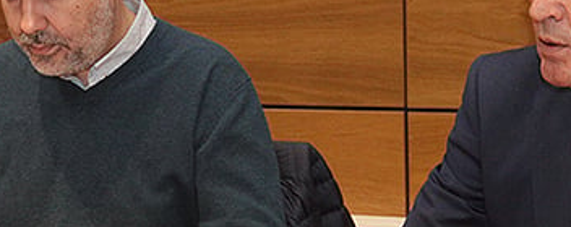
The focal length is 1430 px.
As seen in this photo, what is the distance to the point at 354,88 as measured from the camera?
12.3ft

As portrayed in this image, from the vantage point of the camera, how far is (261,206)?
2545 mm

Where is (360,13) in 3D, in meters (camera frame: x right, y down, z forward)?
(0.19, -0.26, 3.71)

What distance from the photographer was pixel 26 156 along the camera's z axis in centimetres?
268

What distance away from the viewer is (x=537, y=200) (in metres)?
2.45

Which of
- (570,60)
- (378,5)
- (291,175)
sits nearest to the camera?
(570,60)

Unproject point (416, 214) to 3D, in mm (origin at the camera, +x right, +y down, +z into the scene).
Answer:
(231, 181, 2581)

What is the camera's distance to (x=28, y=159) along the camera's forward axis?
2.68 m

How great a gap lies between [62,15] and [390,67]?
1348mm

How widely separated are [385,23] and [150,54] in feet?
3.68

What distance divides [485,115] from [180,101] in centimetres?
55

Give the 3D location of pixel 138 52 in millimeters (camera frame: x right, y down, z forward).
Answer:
(-278, -116, 2696)

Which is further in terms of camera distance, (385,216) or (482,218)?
(385,216)

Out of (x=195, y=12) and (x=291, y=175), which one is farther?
(x=195, y=12)

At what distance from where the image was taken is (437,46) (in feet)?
12.0

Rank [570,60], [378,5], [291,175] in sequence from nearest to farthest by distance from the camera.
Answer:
[570,60] < [291,175] < [378,5]

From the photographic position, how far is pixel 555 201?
243cm

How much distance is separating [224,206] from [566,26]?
0.66 m

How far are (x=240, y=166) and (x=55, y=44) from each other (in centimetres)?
40

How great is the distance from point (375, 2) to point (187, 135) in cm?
119

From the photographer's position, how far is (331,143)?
12.5ft

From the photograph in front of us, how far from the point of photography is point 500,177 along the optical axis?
2491mm
